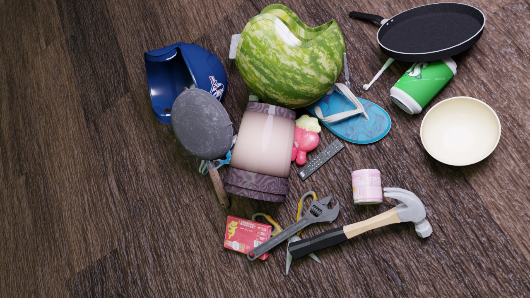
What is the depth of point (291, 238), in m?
0.979
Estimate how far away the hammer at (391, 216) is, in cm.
87.7
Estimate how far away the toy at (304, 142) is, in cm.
100.5
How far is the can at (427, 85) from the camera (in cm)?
88.0
